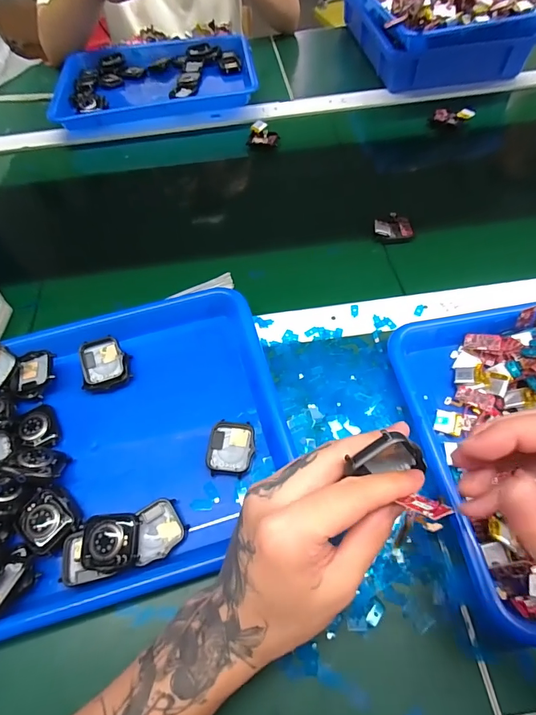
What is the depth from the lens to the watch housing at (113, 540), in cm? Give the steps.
Opposite edges: (109, 514), (109, 574)
True size parallel to the image plane ≈ 4.5 cm
Size in the image = 574 - 514 = 60 px
Focal length ≈ 380 px
Depth = focal length * true size / size in the image = 380 * 4.5 / 60 = 28.5 cm
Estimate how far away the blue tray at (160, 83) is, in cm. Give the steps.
Opposite edges: (48, 106), (256, 74)
True size parallel to the image plane ≈ 37.1 cm
Size in the image = sqrt((256 - 48)^2 + (106 - 74)^2) = 210 px
Depth = focal length * true size / size in the image = 380 * 37.1 / 210 = 67.1 cm
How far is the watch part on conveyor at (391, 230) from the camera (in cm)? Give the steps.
Opposite edges: (373, 229), (413, 229)
True size parallel to the image plane ≈ 4.9 cm
Size in the image = 413 - 373 = 40 px
Depth = focal length * true size / size in the image = 380 * 4.9 / 40 = 46.6 cm
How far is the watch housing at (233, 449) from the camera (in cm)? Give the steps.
Opposite edges: (229, 422), (229, 474)
True size parallel to the image plane ≈ 4.6 cm
Size in the image = 474 - 422 = 52 px
Depth = focal length * true size / size in the image = 380 * 4.6 / 52 = 33.6 cm
